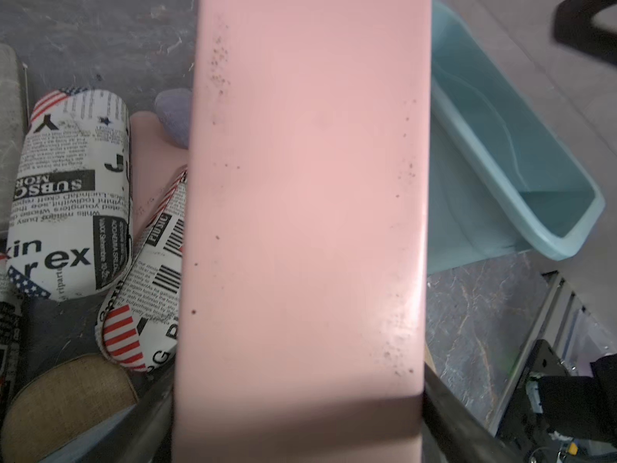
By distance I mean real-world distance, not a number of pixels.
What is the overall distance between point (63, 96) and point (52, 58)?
5.21 inches

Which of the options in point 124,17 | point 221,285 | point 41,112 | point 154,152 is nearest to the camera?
point 221,285

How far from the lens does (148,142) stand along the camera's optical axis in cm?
23.4

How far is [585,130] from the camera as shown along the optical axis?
0.472 metres

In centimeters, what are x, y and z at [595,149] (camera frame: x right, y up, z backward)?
(50.4, 13.5, -47.2)

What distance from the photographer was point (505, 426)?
0.327 m

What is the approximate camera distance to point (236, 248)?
6.9 centimetres

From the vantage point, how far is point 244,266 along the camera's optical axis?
0.228ft

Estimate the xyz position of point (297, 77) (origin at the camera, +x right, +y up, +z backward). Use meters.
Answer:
(-0.003, 0.040, -0.071)

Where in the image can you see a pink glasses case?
[301, 220]

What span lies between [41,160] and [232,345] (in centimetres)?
19.4

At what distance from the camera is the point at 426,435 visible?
0.088 m

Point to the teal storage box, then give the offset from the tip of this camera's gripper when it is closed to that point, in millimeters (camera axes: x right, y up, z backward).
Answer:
(577,224), offset (231, 53, -131)

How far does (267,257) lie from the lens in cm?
7.0

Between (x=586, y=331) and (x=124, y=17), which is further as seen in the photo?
(x=586, y=331)

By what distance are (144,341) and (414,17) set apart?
0.216 meters

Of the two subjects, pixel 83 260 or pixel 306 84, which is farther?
pixel 83 260

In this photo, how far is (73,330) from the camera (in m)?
0.185

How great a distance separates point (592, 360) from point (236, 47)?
70.6 cm
